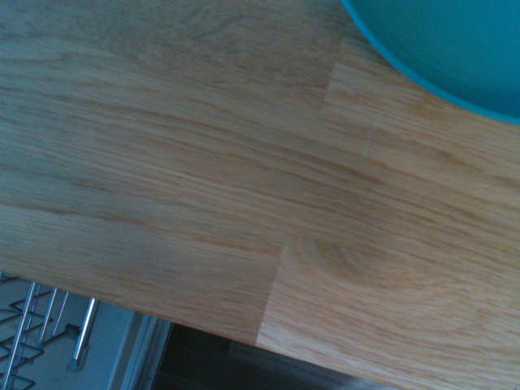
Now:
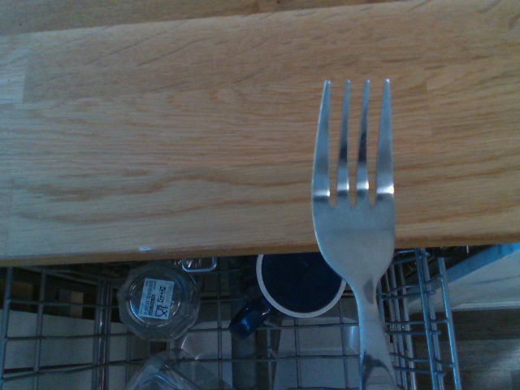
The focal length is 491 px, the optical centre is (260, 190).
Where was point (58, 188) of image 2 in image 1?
out of view
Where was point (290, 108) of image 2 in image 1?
out of view
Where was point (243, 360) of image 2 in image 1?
out of view
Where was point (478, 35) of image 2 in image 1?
out of view
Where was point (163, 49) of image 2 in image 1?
out of view
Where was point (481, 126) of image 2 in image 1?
out of view
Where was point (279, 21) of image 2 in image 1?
out of view
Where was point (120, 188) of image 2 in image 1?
out of view
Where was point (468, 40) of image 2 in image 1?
out of view
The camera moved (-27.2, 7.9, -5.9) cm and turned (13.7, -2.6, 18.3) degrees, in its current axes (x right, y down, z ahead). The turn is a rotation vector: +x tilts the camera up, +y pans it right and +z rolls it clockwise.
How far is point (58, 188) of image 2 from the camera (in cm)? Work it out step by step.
Same point in image 1: out of view, so can't triangulate
Depth by eye ≈ 31.0 cm
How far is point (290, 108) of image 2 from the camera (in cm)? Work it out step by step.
Same point in image 1: out of view, so can't triangulate
Depth by eye ≈ 30.6 cm
